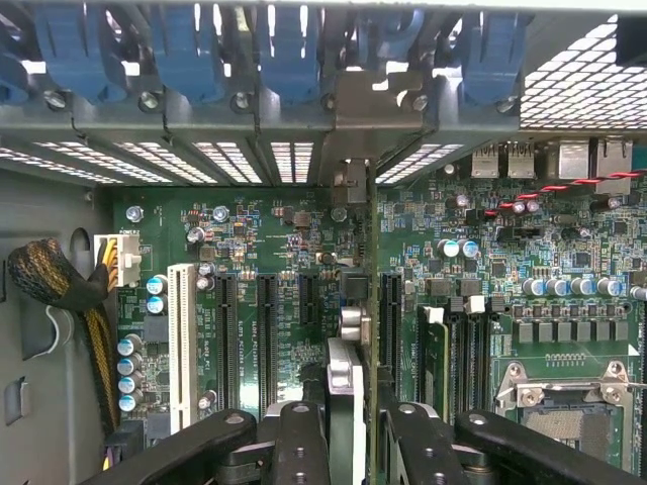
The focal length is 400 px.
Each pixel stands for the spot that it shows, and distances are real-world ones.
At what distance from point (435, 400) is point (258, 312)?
9.8 centimetres

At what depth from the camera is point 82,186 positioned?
0.582 feet

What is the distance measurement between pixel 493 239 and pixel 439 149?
110mm

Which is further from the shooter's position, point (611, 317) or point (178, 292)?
point (611, 317)

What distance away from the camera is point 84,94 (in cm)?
8.1

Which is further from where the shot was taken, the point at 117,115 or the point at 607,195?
the point at 607,195

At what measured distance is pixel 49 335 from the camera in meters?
0.153

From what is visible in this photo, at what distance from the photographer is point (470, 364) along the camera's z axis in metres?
0.204

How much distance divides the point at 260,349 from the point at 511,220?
144mm

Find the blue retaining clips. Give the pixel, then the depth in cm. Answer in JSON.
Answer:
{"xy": [294, 52], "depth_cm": 7.6}

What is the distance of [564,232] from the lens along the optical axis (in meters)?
0.207

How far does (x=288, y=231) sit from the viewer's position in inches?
7.84

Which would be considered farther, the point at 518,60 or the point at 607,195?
the point at 607,195

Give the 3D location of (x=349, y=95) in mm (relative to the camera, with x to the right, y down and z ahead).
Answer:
(6, -35, 90)

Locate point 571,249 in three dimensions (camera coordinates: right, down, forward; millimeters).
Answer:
(131, 1, 208)

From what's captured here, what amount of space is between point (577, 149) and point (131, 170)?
7.45 inches

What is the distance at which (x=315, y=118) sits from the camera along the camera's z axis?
0.299ft

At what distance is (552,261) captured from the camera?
0.680 ft

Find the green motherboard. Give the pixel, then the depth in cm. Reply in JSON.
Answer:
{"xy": [284, 304], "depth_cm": 20.0}

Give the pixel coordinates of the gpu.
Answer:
(349, 334)
